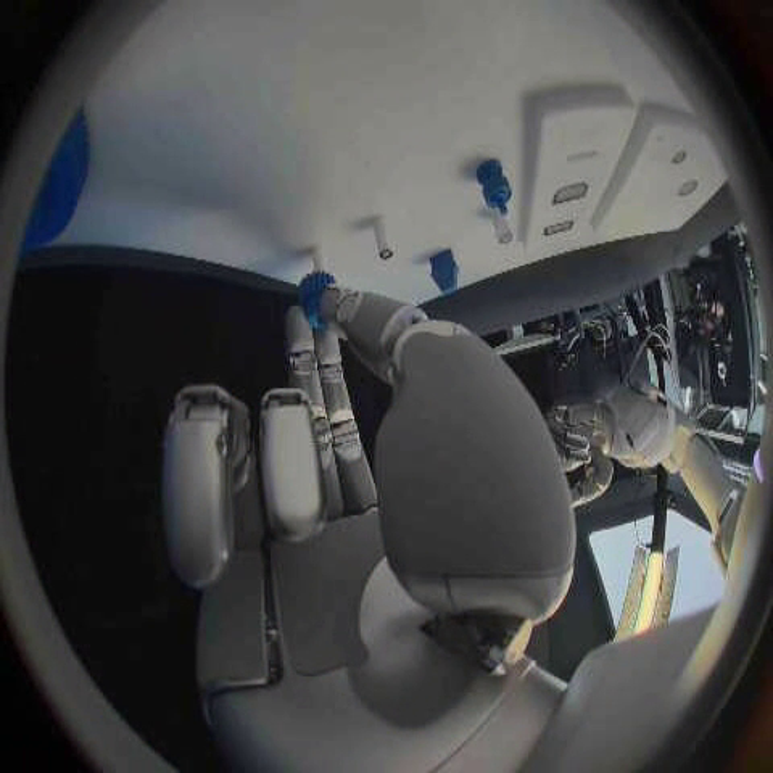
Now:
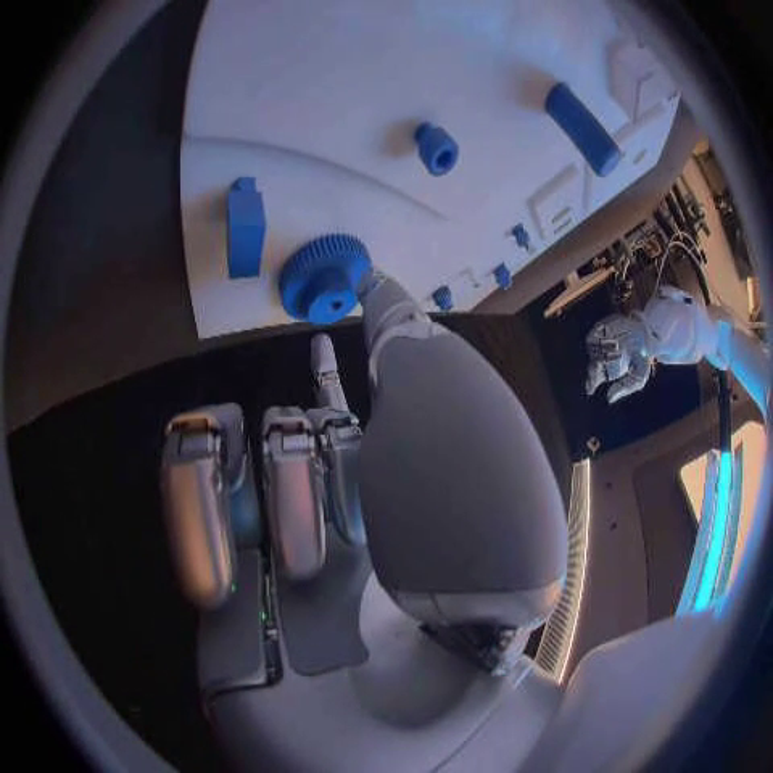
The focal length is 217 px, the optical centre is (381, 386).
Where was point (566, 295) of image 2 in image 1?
[507, 346]
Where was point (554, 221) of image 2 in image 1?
[556, 203]
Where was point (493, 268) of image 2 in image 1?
[434, 251]
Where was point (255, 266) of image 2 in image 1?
moved
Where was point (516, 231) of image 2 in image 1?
[488, 168]
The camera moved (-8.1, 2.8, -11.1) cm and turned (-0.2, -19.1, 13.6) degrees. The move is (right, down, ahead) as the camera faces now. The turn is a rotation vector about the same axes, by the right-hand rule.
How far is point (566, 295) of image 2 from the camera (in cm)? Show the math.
Match in image 1: (507, 346)
Lens distortion: too large to triangulate
Estimated depth ≈ 114.0 cm
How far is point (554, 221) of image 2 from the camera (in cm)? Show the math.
Match in image 1: (556, 203)
Lens distortion: too large to triangulate
Estimated depth ≈ 16.1 cm
